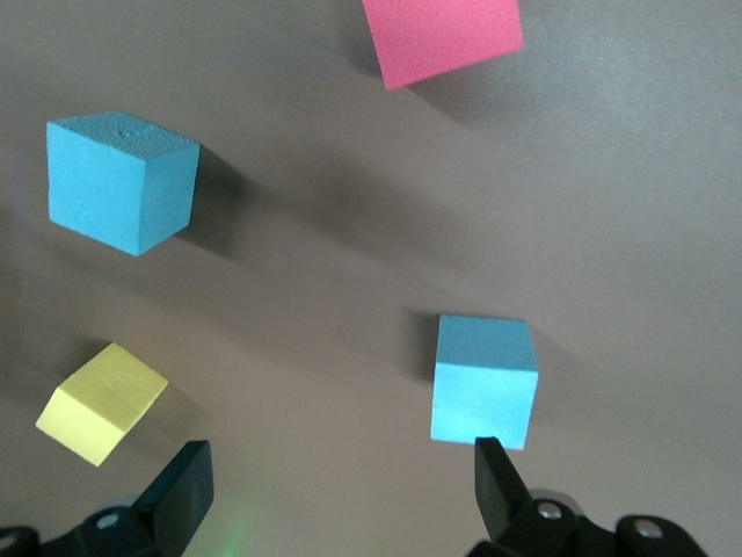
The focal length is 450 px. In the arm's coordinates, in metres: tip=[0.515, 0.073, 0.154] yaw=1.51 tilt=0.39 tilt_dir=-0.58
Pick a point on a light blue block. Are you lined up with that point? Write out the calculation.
Light blue block: pixel (122, 173)
Where the gripper would land: (402, 267)
Gap right in the image ~ -0.150 m
Gap up in the image ~ 0.071 m
Image right, in the arm's axes = (cos(yaw), sin(yaw)) = (cos(1.51), sin(1.51)) = (0.061, 0.998)
Image up, in the arm's axes = (-sin(yaw), cos(yaw)) = (-0.998, 0.061)
Move = gap right * image right + gap up * image up = -0.150 * (0.061, 0.998) + 0.071 * (-0.998, 0.061) = (-0.080, -0.145) m
Target = tip + move = (0.515, 0.073) + (-0.080, -0.145) = (0.435, -0.072) m
Length of the move = sqrt((-0.080)**2 + (-0.145)**2) = 0.166 m
Lined up (within 0.02 m)? 0.166 >= 0.02, so no
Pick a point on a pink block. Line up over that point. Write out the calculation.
Pink block: pixel (423, 37)
Where the gripper would land: (402, 267)
Gap right in the image ~ 0.014 m
Gap up in the image ~ 0.134 m
Image right, in the arm's axes = (cos(yaw), sin(yaw)) = (cos(1.51), sin(1.51)) = (0.061, 0.998)
Image up, in the arm's axes = (-sin(yaw), cos(yaw)) = (-0.998, 0.061)
Move = gap right * image right + gap up * image up = 0.014 * (0.061, 0.998) + 0.134 * (-0.998, 0.061) = (-0.133, 0.022) m
Target = tip + move = (0.515, 0.073) + (-0.133, 0.022) = (0.382, 0.095) m
Length of the move = sqrt((-0.133)**2 + 0.022**2) = 0.135 m
Lined up before the move (within 0.02 m)? 0.135 >= 0.02, so no
